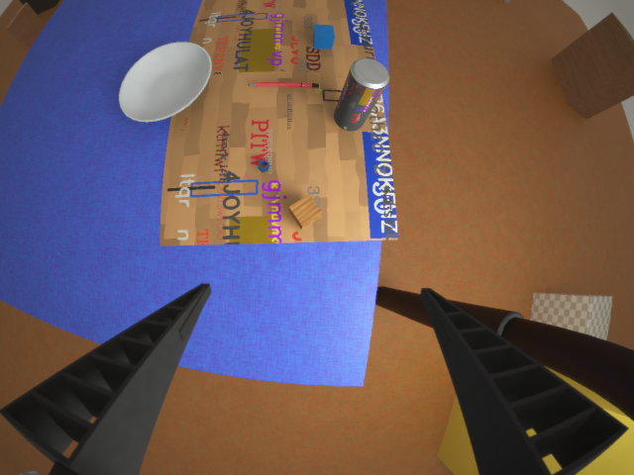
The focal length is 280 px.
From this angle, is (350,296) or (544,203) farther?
(544,203)

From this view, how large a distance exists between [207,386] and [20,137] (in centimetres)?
117.3

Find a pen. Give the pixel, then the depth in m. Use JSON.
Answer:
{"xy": [284, 84], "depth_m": 0.425}

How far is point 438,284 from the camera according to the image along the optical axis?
123.2cm

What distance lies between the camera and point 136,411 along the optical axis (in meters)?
0.053

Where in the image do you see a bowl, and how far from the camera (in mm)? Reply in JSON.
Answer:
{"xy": [164, 81], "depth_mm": 403}

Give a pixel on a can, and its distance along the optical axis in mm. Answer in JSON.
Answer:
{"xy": [360, 93], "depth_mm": 325}

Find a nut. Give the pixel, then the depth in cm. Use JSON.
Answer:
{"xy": [265, 168], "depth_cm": 40.6}

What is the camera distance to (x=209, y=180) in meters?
0.402

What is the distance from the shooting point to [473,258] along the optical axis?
1270 mm

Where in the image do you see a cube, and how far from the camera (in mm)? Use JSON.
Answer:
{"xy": [323, 37], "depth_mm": 416}

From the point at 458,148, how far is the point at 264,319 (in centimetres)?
139.3

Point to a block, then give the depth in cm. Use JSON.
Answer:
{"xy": [305, 211], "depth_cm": 38.2}

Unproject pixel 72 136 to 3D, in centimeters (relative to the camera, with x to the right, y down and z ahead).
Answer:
(-48.8, -20.3, 37.4)

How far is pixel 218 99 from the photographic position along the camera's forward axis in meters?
0.416

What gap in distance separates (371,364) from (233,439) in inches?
30.34

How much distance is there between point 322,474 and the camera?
3.508ft

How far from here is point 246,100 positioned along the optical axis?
421 millimetres

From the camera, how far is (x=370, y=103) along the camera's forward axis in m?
0.348

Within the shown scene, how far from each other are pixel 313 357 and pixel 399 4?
85.77 inches

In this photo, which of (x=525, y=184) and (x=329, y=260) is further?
(x=525, y=184)

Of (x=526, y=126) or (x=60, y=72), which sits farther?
(x=526, y=126)

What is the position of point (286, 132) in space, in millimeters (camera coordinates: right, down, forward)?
(-49, -170, 424)
